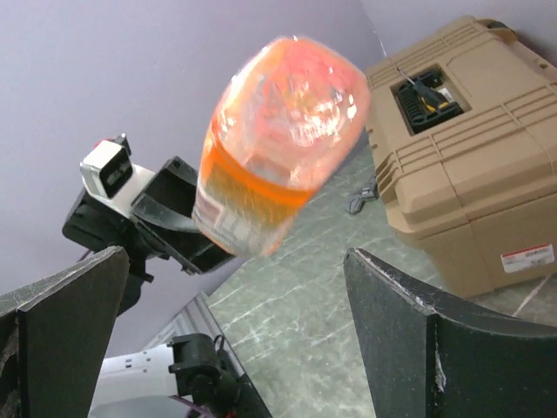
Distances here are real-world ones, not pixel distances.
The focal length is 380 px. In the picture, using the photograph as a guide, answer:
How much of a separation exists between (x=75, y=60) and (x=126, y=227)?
40.7 centimetres

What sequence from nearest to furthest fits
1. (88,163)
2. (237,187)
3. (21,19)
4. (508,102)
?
(237,187)
(88,163)
(508,102)
(21,19)

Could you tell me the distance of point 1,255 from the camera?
26.75 inches

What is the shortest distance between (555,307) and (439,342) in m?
0.53

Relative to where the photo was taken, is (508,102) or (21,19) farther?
(21,19)

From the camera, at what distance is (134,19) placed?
0.66 meters

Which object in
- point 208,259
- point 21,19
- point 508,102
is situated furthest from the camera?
point 21,19

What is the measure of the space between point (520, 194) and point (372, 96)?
0.32 metres

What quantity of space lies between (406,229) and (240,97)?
12.81 inches

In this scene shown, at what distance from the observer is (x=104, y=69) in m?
0.67

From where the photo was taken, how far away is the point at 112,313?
5.07 inches

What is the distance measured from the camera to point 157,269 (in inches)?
32.66

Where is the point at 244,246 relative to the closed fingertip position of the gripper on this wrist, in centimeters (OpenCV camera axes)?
(-0.5, 0.7, 9.9)

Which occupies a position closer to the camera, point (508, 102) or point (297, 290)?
point (508, 102)

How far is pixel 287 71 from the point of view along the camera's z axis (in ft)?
0.65

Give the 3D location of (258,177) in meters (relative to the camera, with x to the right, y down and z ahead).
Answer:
(-0.010, -0.016, 0.191)

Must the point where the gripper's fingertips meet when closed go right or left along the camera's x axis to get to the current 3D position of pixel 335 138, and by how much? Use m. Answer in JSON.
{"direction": "right", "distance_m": 0.045}

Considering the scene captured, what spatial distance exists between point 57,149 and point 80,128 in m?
0.06

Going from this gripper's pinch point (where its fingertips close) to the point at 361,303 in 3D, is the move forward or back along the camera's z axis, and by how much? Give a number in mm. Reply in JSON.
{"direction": "back", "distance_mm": 20}

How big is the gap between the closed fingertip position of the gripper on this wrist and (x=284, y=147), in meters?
0.06

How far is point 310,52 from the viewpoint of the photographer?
0.21 meters

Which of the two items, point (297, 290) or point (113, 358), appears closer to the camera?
point (113, 358)

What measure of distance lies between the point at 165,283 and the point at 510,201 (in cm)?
69.2

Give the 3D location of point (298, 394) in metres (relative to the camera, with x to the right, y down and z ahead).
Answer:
(0.029, 0.288, 0.591)

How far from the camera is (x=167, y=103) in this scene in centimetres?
73.4

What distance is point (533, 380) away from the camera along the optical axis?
5.6 cm

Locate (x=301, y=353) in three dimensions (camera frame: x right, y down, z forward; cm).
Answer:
(3.8, 24.3, 64.1)
